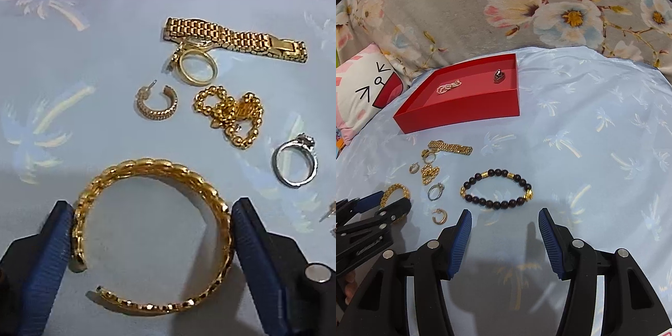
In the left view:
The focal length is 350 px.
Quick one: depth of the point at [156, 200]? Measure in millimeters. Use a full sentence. From the lens, the point at [156, 200] is about 135 millimetres away.
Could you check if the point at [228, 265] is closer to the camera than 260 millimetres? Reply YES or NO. YES
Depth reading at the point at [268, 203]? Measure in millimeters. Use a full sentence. From the viewpoint of this photo, the point at [268, 203] is 138 millimetres away.
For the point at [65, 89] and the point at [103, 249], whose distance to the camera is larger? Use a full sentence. Of the two, the point at [65, 89] and the point at [103, 249], the farther is the point at [65, 89].
